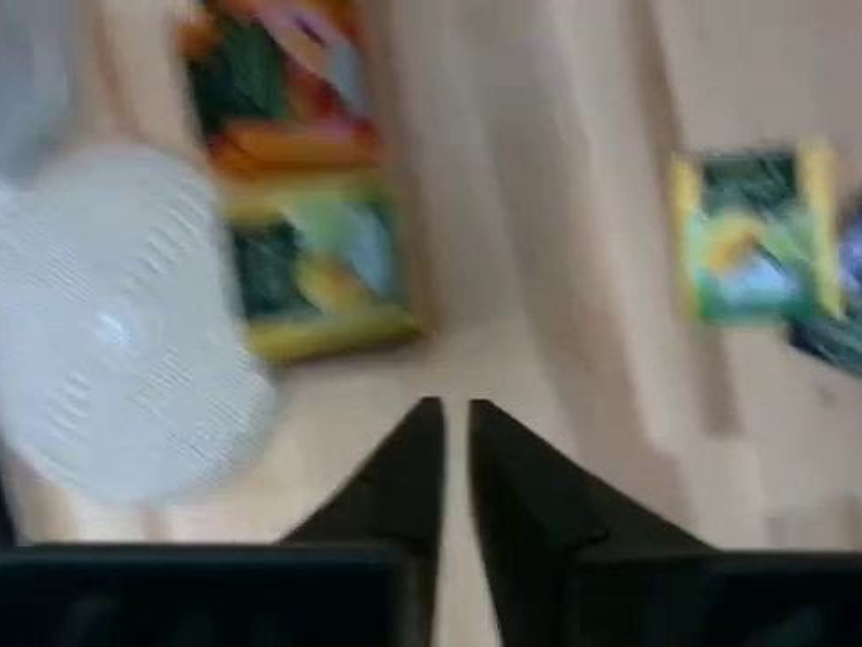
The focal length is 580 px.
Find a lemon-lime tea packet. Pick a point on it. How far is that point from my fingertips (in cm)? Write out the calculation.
Where the fingertips would meet: pixel (465, 430), depth ≈ 11.0 cm
Lemon-lime tea packet: pixel (753, 196), depth ≈ 26.2 cm
Forward = object depth − fingertip depth = 26.2 − 11.0 = 15.2 cm
Right of the fingertips ≈ 14.5 cm
Down from the fingertips ≈ -7.9 cm
Distance = √(forward² + right² + down²) = √(15.2² + 14.5² + (-7.9)²) = 22.4 cm
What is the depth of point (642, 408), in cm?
28.1
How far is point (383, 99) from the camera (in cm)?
29.0
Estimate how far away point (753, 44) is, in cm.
25.8
